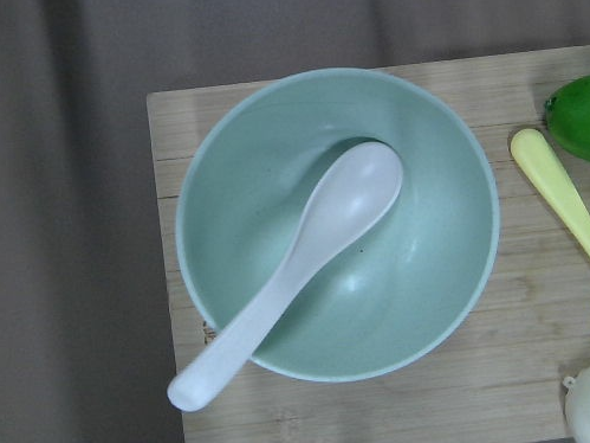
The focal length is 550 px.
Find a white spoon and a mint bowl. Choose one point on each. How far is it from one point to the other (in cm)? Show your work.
White spoon: pixel (311, 252), depth ≈ 25.4 cm
Mint bowl: pixel (441, 231), depth ≈ 26.3 cm
Gap in the image plane ≈ 6.3 cm
Depth gap = 26.3 − 25.4 = 0.9 cm
Straight-line distance = √(gap in the image plane² + depth gap²) = √(6.3² + 0.9²) = 6.4 cm
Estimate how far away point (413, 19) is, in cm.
34.5
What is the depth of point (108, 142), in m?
0.342
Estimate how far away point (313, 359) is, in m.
0.244
